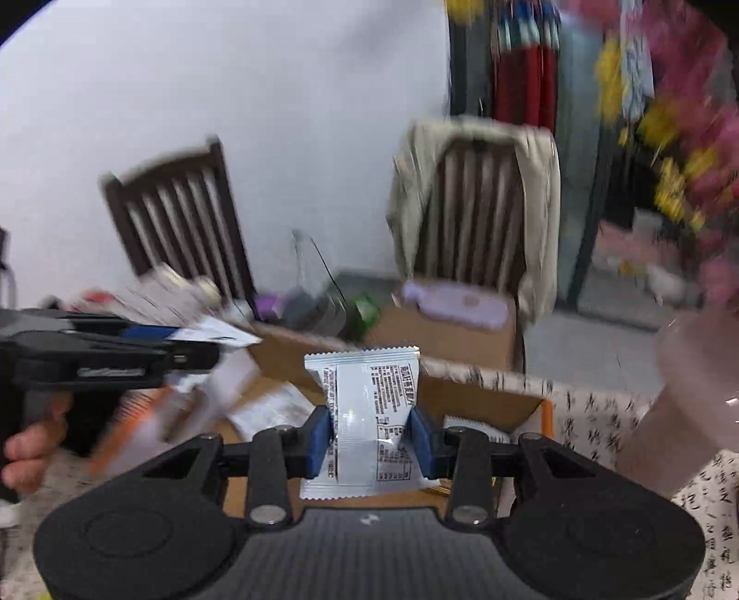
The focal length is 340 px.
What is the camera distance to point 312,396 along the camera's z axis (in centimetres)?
34.7

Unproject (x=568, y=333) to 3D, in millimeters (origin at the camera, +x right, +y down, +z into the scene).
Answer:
(996, 2, 1537)

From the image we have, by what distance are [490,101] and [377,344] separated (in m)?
0.845

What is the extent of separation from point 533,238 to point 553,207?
11.2 centimetres

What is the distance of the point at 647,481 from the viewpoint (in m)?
0.209

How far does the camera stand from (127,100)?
512mm

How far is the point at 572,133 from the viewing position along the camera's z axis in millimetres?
1224

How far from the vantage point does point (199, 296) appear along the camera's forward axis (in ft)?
1.677

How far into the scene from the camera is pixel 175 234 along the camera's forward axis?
771 millimetres

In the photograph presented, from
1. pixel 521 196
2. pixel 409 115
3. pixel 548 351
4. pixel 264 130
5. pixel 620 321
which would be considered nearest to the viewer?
pixel 521 196

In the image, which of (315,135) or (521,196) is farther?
(315,135)

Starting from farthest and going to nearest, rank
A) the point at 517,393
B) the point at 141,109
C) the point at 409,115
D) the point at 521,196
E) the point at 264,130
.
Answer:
the point at 409,115
the point at 264,130
the point at 521,196
the point at 141,109
the point at 517,393

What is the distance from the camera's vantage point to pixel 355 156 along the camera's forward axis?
1.407 meters

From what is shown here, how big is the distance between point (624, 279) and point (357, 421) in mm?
2645

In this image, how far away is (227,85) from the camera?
0.786m

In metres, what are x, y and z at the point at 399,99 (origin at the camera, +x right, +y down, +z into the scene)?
(0.123, -1.002, 1.228)

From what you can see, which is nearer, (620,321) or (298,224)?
(298,224)

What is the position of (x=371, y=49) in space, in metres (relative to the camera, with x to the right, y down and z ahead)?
(0.000, -1.212, 1.098)

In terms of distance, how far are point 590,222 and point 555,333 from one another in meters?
0.580

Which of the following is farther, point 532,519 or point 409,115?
point 409,115

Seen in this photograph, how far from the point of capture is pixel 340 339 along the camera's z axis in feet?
3.005

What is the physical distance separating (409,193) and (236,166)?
56.5cm

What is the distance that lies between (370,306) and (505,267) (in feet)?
1.703
